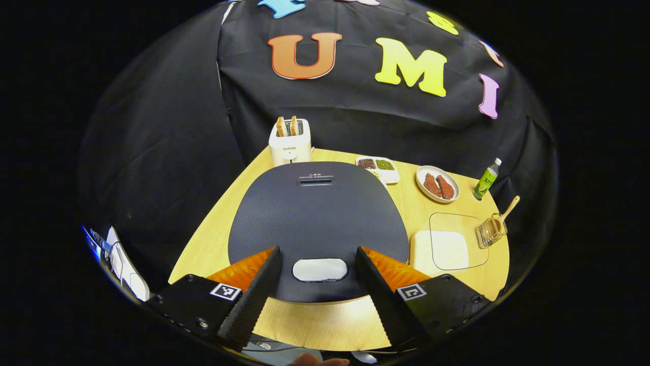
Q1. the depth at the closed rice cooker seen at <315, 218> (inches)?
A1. 7.6 inches

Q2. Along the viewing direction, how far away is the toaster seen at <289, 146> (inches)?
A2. 16.5 inches

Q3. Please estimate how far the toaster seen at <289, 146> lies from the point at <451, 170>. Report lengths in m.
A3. 0.851 meters

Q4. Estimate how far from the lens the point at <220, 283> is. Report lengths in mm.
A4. 68 millimeters

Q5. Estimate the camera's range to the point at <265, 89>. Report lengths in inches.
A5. 23.4 inches

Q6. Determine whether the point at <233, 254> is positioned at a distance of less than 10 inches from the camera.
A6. yes

